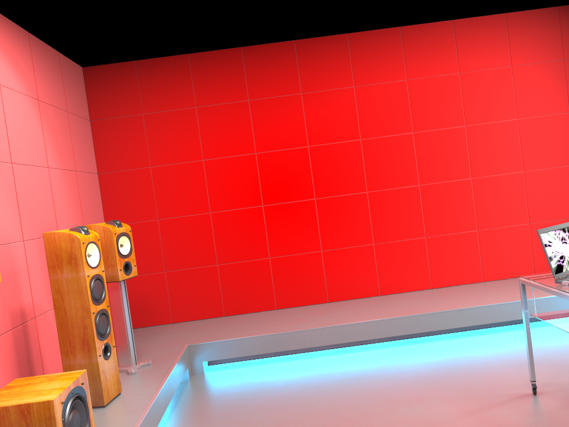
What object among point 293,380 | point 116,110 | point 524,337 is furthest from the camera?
point 116,110

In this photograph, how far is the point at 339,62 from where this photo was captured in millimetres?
4627

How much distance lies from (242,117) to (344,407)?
9.02 ft

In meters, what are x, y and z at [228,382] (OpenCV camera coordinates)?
(-0.42, 1.26, 3.66)

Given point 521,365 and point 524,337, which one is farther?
point 524,337

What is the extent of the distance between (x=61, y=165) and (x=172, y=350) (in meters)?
1.68

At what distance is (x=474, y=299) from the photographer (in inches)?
163

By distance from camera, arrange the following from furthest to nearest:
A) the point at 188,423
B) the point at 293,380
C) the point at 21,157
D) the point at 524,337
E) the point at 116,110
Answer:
the point at 116,110 → the point at 524,337 → the point at 293,380 → the point at 21,157 → the point at 188,423

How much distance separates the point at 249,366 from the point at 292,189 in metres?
1.65

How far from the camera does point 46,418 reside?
2.05 meters

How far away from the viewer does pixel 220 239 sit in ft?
15.3

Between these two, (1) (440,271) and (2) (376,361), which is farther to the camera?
(1) (440,271)

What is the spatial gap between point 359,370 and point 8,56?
3229 millimetres

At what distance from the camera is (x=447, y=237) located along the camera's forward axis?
4.70 m

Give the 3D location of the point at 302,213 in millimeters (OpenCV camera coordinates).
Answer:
(171, -3, 4673)

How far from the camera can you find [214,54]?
4.61 metres

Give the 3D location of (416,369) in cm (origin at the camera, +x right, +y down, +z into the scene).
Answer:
(92, 109, 344)

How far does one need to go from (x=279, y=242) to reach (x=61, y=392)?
9.04 feet

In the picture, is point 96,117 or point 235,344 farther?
point 96,117

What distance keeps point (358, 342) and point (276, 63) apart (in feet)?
8.61

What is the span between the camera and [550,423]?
2.50 m

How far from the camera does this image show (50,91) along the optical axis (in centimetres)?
384

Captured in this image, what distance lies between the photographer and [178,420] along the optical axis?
10.3 feet
